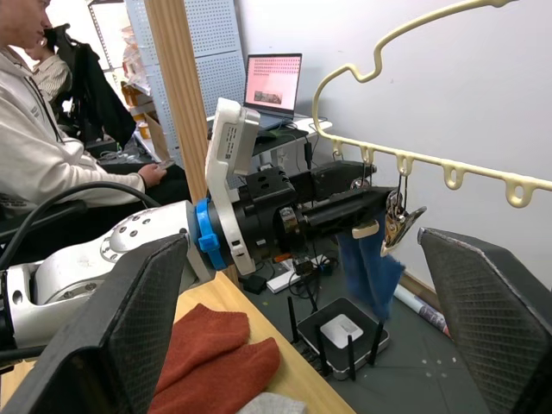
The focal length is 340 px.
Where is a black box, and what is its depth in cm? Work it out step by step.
Location: (341, 332)
Edge pixels: (321, 309), (366, 361)
Size in pixels = √((366 − 321)² + (361 − 309)²) = 69 px
Real size ≈ 21.7 cm
Distance = focal length × real size / size in pixels = 340 × 21.7 / 69 = 106.9 cm
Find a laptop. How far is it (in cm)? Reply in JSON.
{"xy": [271, 81], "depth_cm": 132.4}
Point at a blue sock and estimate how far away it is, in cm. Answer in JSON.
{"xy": [373, 264], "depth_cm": 26.6}
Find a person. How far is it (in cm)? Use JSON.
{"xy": [34, 129], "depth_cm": 84.3}
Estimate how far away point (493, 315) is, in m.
0.072
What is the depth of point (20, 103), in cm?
82.4
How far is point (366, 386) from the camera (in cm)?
98.2
